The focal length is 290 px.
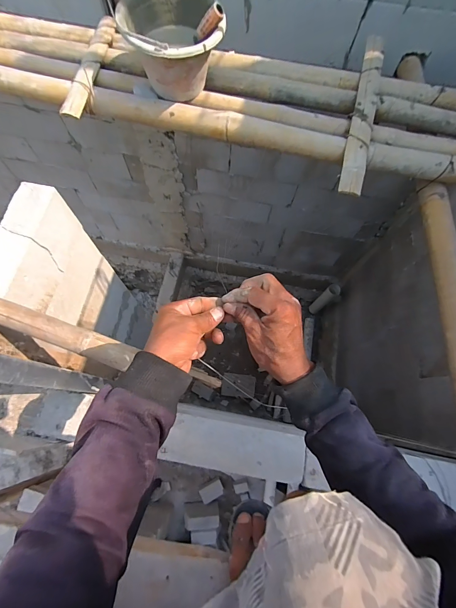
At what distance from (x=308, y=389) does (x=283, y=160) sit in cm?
159.9

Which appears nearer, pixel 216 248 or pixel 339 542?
pixel 339 542

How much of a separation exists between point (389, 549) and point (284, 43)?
4.842 ft

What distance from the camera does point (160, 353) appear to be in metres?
0.300

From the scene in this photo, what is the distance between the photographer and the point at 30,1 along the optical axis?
116.5cm

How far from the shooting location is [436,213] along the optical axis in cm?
83.9

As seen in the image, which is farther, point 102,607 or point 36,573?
point 102,607

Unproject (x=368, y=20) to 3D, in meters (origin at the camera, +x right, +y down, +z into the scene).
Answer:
(0.487, -0.980, 1.004)

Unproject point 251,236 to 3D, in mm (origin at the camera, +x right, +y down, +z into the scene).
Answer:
(189, -547, 2339)

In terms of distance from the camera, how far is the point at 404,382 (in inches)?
55.81

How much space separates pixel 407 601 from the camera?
135 millimetres

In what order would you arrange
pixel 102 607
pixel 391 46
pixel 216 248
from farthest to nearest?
pixel 216 248, pixel 391 46, pixel 102 607

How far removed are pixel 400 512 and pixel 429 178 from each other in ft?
2.922

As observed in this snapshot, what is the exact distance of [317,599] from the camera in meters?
0.132

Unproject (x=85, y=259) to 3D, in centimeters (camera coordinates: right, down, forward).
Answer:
(-54.8, -17.0, 111.6)

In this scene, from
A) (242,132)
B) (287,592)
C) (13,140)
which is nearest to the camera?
(287,592)

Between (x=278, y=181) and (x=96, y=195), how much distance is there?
1.396 metres

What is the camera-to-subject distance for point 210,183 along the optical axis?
6.099ft

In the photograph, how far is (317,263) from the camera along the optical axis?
8.290 ft

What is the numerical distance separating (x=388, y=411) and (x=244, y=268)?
1647 millimetres

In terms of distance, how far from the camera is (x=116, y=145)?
170.1 centimetres

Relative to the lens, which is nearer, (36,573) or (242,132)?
(36,573)

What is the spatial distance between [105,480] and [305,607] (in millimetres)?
177
